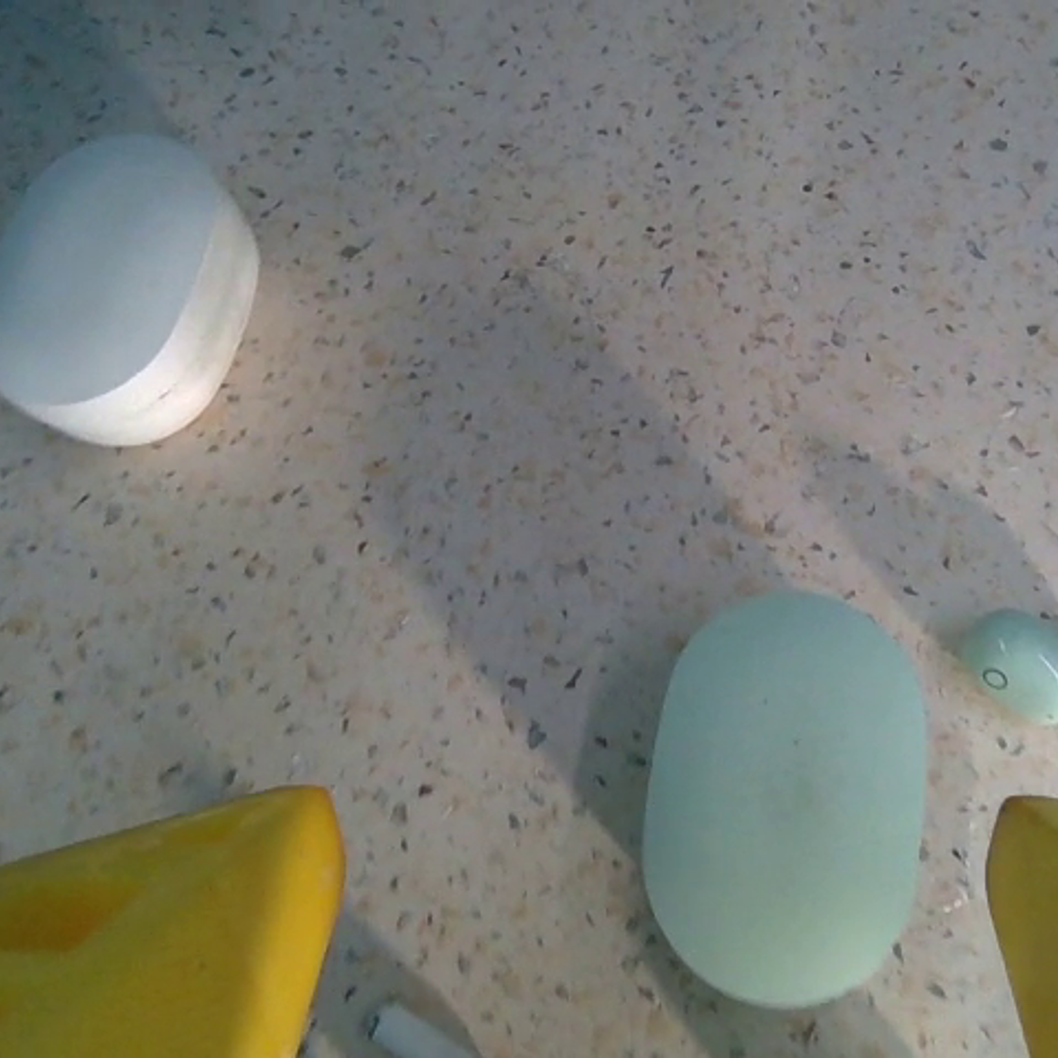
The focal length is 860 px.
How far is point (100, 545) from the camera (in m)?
0.165
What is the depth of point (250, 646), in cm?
15.8
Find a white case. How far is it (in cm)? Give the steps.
Location: (113, 287)
Edges: (52, 426), (190, 150)
Span in pixels = √((190 - 52)² + (426 - 150)²) = 309 px
Physical span ≈ 5.8 cm
Distance = focal length × physical span / span in pixels = 860 × 5.8 / 309 = 16.1 cm
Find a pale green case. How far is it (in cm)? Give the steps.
Location: (785, 794)
Edges: (763, 1005), (808, 593)
Span in pixels = √((808 - 763)² + (1005 - 593)²) = 414 px
Physical span ≈ 5.8 cm
Distance = focal length × physical span / span in pixels = 860 × 5.8 / 414 = 12.0 cm
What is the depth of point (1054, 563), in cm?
15.9
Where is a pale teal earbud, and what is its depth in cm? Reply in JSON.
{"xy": [1039, 662], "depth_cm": 14.0}
